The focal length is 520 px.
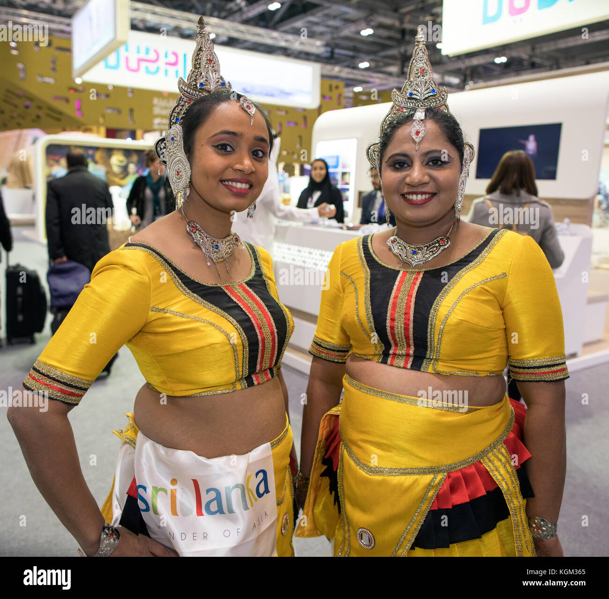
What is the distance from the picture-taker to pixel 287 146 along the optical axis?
12867mm

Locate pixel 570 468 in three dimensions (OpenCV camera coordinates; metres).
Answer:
(1.47, 0.93, 2.86)

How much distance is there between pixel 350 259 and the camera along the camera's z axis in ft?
4.62

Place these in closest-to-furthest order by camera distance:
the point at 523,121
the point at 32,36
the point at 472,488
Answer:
the point at 472,488
the point at 523,121
the point at 32,36

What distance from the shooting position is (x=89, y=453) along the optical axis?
2926mm

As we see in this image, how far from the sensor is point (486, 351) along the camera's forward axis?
4.03 feet

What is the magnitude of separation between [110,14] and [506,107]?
4.02 metres

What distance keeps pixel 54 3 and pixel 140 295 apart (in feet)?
39.6

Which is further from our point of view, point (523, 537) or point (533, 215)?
point (533, 215)

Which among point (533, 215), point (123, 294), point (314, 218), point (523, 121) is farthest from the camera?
point (523, 121)

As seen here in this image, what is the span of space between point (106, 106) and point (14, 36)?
2.33 m

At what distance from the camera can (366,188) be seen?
783cm

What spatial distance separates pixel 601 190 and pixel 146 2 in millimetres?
10108

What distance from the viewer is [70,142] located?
10.0m

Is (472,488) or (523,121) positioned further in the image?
(523,121)

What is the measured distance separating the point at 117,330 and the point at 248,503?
483 mm

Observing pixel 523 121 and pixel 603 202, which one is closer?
pixel 523 121

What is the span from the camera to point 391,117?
1300 mm

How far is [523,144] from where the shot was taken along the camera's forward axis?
5473mm

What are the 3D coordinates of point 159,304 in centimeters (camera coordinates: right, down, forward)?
(-31, 1, 110)

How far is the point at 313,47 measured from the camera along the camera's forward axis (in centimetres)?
1181

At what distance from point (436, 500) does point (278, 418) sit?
423 millimetres

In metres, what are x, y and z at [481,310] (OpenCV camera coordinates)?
(0.41, 0.03, 1.20)
